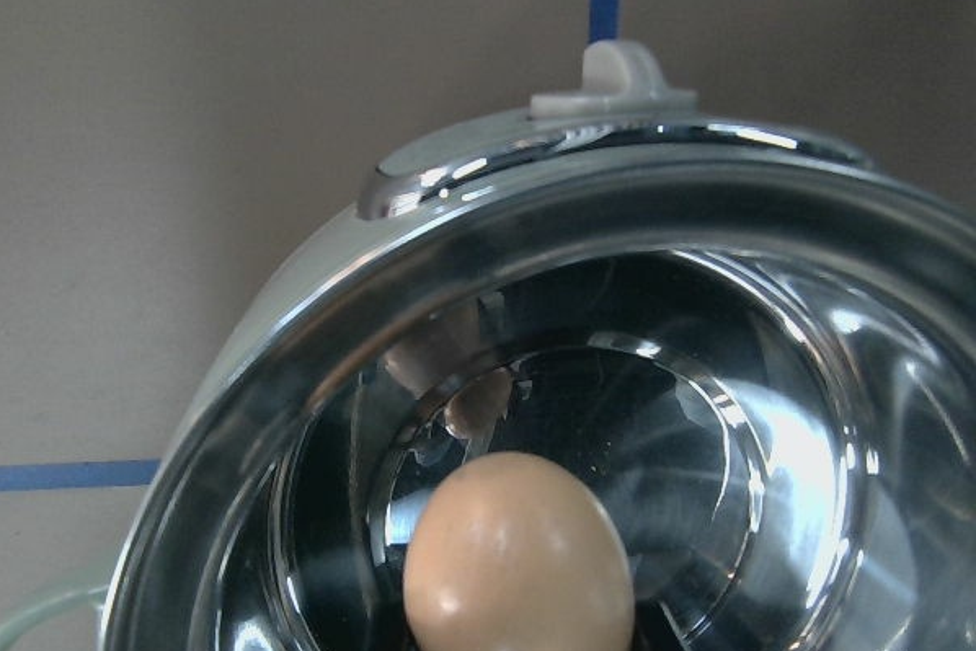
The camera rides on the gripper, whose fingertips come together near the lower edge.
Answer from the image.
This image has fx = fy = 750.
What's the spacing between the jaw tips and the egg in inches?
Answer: around 1.2 inches
